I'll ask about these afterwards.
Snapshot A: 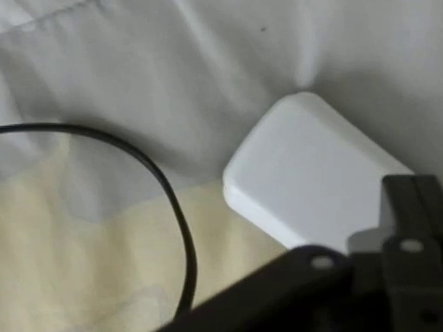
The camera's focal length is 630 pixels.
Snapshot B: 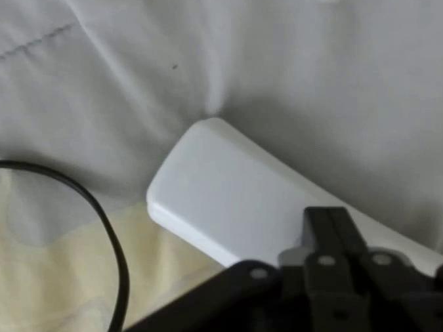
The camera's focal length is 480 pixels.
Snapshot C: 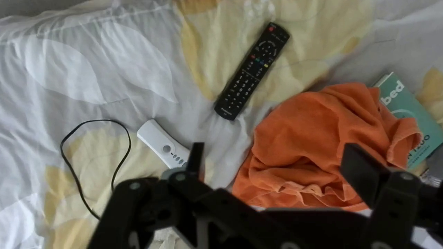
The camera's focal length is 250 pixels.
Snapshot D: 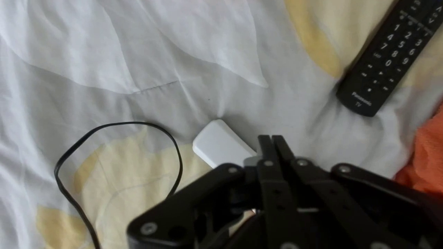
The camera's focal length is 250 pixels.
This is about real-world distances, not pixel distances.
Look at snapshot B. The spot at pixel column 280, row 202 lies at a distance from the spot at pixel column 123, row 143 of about 2.6 inches.
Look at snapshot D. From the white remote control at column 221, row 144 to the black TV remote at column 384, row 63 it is 7.5 inches.
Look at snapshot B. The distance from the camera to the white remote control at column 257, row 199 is 6.9 inches.
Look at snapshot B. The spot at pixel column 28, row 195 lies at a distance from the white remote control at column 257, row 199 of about 3.6 inches.
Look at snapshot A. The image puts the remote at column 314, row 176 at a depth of 8.0 inches.
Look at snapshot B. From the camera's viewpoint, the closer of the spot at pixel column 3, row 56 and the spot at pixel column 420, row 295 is the spot at pixel column 420, row 295.
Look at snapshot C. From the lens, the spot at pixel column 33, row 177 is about 21.0 inches away.
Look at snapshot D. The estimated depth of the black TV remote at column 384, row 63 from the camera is 10.4 inches.
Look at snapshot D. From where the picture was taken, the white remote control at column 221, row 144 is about 10.9 inches away.
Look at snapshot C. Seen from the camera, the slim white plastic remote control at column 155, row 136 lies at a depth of 20.6 inches.
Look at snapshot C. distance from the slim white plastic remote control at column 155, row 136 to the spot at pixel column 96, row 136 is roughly 4.9 inches
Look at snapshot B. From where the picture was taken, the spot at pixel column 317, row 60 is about 7.4 inches away.
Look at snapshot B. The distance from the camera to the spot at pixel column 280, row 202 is 6.9 inches.
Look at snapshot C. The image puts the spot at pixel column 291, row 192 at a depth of 20.4 inches.
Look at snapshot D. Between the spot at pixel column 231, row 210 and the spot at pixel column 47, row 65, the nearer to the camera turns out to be the spot at pixel column 231, row 210.
